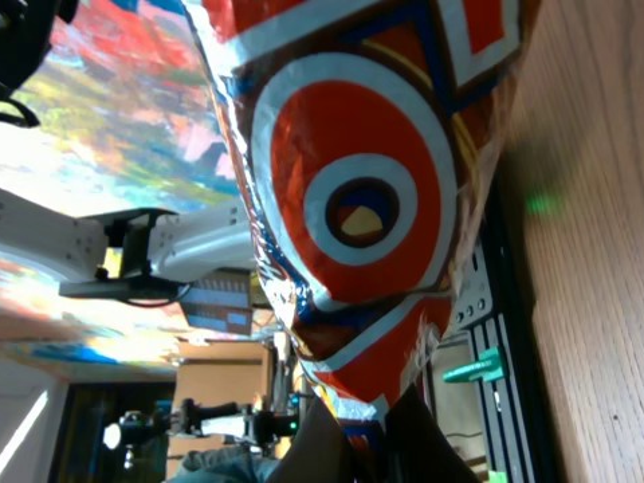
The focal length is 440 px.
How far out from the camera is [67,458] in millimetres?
4134

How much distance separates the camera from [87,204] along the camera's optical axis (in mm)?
1606

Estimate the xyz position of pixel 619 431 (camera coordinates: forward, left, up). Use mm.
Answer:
(226, -164, -105)

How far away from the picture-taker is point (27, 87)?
1.16 m

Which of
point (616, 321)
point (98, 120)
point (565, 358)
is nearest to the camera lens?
point (616, 321)

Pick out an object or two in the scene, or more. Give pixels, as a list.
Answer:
- packet (361, 175)

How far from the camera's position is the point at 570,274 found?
271 mm

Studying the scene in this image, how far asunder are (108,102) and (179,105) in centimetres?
18.8

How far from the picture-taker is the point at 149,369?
3.76 metres

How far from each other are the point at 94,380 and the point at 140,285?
177.53 inches

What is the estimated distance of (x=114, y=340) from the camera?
3.15 meters

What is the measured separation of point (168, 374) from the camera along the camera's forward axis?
3.91 metres

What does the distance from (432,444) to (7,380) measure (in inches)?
181.81

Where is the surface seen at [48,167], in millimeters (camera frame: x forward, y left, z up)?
(1440, 860, 236)

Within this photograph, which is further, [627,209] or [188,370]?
[188,370]

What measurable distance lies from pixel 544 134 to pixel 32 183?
5.483 ft

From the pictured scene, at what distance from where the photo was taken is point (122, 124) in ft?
4.03

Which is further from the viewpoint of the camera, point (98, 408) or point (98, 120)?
point (98, 408)
